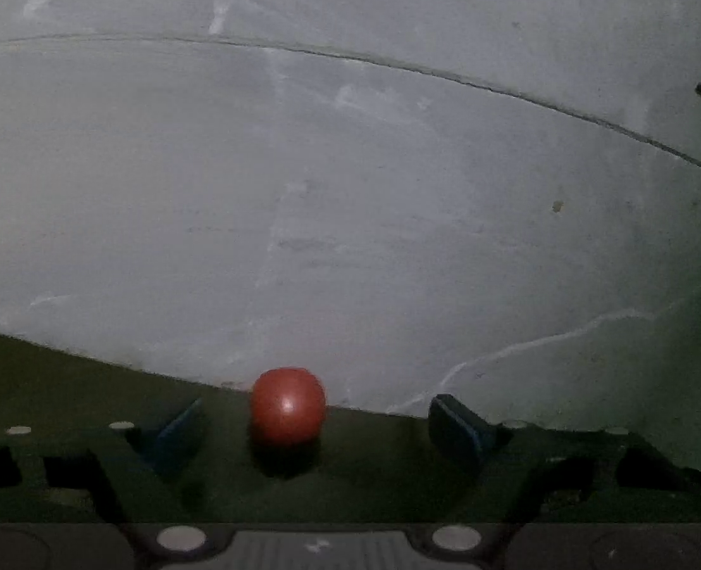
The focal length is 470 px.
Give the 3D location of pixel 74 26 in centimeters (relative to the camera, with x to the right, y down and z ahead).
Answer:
(-8.4, -8.0, 11.0)

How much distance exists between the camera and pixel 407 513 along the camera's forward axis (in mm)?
169

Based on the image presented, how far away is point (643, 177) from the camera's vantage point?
138mm

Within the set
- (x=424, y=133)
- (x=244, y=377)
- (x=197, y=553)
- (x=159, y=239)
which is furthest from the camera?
(x=244, y=377)

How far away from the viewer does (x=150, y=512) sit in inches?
2.63

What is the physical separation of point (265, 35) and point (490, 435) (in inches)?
4.83

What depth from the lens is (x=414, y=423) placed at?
8.00 inches

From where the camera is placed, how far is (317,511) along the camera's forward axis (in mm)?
164

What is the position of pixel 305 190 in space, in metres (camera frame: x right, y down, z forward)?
(-0.014, -0.030, 0.148)

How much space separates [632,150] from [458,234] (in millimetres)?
69

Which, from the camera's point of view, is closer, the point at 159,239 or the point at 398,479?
the point at 159,239

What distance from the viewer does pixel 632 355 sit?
19.3 centimetres

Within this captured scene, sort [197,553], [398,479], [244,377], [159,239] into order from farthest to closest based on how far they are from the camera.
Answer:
[244,377], [398,479], [159,239], [197,553]

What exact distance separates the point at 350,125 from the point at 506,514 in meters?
0.110

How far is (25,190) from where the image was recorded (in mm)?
147

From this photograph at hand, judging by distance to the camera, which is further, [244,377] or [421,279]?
[244,377]

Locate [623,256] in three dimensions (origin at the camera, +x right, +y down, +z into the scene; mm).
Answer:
(105, -11, 159)

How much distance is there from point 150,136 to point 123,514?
4.50 inches

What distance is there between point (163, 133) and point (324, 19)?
0.062 metres

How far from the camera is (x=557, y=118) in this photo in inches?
5.06

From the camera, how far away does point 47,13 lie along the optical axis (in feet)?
0.348

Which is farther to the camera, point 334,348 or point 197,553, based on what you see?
point 334,348
